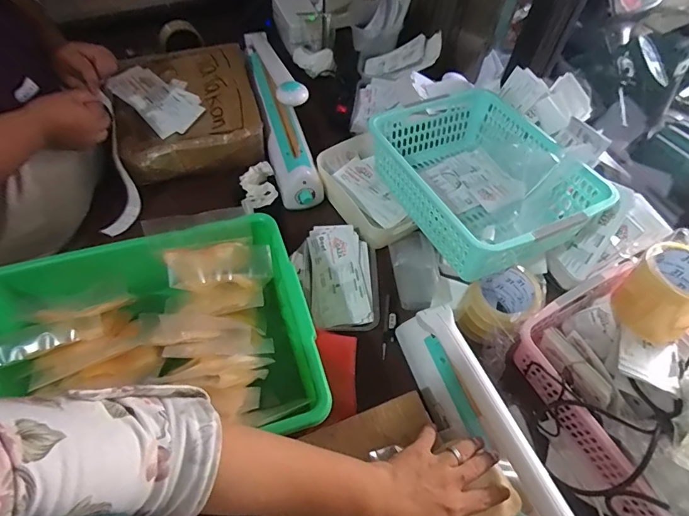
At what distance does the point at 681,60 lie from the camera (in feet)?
5.462

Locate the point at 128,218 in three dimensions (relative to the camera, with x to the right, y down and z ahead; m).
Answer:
(-0.370, -0.068, 0.728)

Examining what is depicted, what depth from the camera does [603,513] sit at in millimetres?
533

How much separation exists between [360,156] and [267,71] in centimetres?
29.3

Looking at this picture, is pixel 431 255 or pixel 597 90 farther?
pixel 597 90

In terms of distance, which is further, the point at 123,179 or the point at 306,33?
the point at 306,33

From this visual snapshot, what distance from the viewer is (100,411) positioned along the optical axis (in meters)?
0.296

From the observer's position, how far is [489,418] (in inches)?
20.32

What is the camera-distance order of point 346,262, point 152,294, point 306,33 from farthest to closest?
point 306,33 > point 346,262 > point 152,294

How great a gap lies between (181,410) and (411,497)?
0.230 metres

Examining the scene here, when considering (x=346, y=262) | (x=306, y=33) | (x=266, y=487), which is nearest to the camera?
(x=266, y=487)

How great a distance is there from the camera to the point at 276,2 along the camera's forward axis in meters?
1.032

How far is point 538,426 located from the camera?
0.592 metres

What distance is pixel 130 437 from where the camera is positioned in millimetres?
297

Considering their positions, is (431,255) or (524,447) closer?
(524,447)

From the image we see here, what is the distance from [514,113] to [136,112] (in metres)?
0.669

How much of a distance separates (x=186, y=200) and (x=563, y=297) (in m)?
0.672

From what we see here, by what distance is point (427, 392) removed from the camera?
22.97 inches

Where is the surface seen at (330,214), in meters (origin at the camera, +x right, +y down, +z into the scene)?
(-0.026, -0.080, 0.788)

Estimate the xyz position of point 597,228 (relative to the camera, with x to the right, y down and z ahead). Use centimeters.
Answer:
(39.9, -4.7, 67.1)

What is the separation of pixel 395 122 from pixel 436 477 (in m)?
0.524

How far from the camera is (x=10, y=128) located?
1.852 ft

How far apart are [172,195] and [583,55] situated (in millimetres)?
1097
